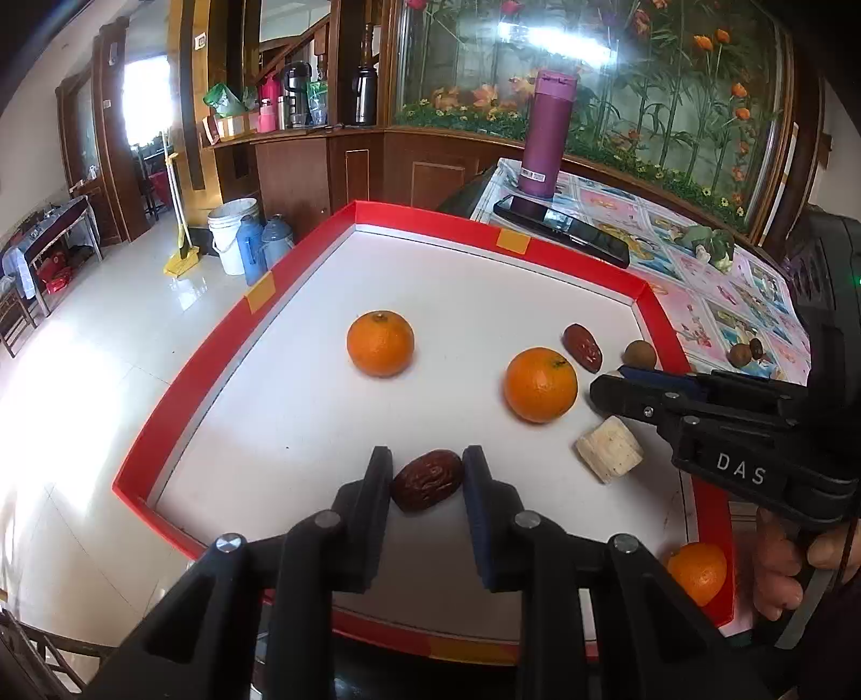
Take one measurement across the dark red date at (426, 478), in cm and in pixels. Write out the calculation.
True size ≈ 1.9 cm
Endpoints: (414, 459), (441, 502)
Size in pixels = √((441 − 414)² + (502 − 459)²) = 51 px
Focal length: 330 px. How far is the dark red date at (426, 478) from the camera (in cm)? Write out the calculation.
Distance = focal length × true size / size in pixels = 330 × 1.9 / 51 = 12.3 cm
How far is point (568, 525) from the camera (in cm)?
12.1
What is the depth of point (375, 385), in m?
0.16
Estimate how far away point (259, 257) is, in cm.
138.7
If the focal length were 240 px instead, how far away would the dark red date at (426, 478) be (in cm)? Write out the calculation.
Distance = focal length × true size / size in pixels = 240 × 1.9 / 51 = 8.9 cm
